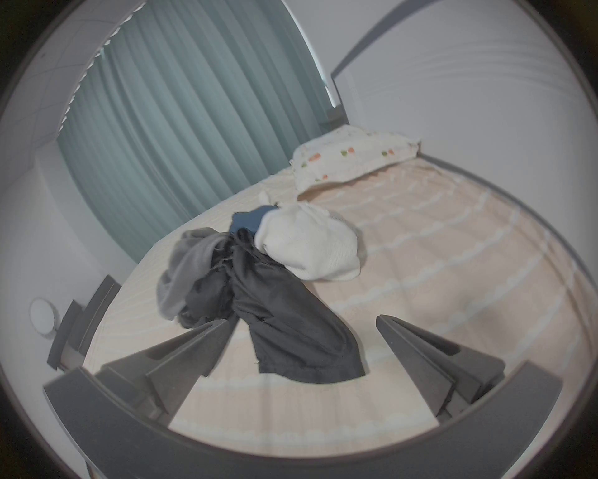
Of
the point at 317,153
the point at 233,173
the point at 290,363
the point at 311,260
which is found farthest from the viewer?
the point at 233,173

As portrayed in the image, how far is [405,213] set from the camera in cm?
29.1

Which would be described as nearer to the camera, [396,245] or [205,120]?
[396,245]

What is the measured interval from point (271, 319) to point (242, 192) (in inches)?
38.61

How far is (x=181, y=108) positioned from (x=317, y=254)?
1.675 metres

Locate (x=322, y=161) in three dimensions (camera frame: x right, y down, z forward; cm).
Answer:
(7.5, -25.0, 48.4)

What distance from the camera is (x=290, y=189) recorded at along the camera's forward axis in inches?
25.32

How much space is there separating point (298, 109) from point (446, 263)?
4.725 ft

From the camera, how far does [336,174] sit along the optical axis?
0.458 m

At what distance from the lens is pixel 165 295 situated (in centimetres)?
26.3

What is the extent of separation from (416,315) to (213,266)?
35.4 cm

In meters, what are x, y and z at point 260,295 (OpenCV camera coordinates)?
(-0.056, 0.082, 0.227)

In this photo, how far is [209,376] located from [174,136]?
1736 mm

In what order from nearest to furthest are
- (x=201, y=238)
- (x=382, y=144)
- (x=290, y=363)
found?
(x=290, y=363)
(x=201, y=238)
(x=382, y=144)

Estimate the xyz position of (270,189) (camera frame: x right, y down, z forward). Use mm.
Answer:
(-138, -252, 779)

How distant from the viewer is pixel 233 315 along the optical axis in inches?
10.57

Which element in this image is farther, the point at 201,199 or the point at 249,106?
the point at 201,199

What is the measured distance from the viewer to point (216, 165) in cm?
128.6

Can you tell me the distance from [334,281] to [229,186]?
4.870ft

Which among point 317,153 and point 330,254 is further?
point 317,153

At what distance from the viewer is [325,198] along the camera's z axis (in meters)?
0.460

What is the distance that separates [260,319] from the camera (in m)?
0.239

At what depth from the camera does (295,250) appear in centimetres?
23.3
